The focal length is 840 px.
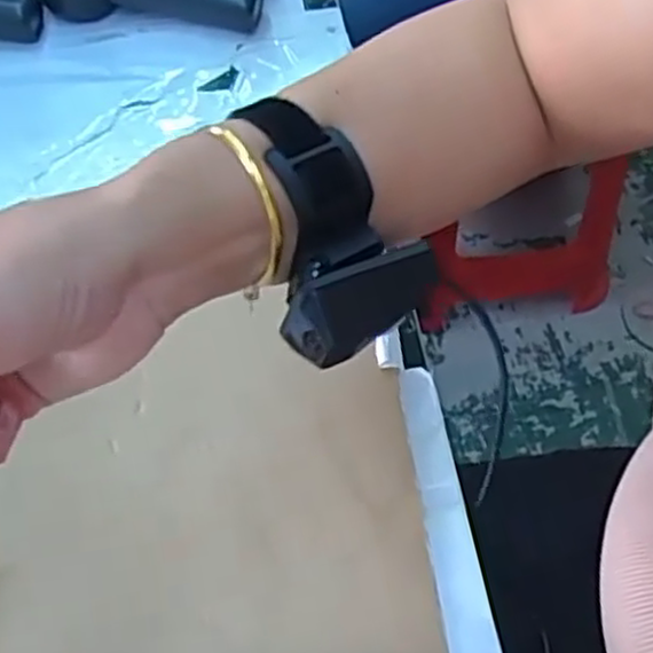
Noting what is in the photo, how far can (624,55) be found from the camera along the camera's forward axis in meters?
0.314

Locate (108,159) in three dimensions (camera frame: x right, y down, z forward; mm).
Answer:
(-135, -104, 532)

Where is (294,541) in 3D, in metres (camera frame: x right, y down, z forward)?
(-0.014, 0.099, 0.393)

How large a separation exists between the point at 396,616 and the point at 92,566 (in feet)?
0.454

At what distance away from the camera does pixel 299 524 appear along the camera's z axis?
0.398 m

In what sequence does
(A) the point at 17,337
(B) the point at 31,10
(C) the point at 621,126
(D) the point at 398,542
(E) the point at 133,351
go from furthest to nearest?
1. (B) the point at 31,10
2. (D) the point at 398,542
3. (C) the point at 621,126
4. (E) the point at 133,351
5. (A) the point at 17,337

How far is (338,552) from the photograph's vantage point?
391 mm

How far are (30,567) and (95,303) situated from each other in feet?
0.546

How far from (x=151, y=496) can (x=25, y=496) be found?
0.185 ft

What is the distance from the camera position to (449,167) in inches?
14.27

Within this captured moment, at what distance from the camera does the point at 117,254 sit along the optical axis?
0.282m

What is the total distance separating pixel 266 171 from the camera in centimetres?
31.4

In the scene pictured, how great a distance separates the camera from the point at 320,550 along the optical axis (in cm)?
39.2

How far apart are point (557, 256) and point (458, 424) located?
294 millimetres

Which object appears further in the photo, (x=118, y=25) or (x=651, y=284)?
(x=651, y=284)

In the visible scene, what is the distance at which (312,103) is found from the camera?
334 millimetres

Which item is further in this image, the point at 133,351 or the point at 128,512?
the point at 128,512

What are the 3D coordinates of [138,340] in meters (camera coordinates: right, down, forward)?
(-0.068, 0.005, 0.310)

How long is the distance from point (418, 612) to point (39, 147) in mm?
363

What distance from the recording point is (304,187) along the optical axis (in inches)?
12.52

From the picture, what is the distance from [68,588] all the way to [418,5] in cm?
71.9

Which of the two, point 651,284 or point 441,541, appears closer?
point 441,541

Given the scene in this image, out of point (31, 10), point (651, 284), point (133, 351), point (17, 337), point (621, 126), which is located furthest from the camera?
point (651, 284)
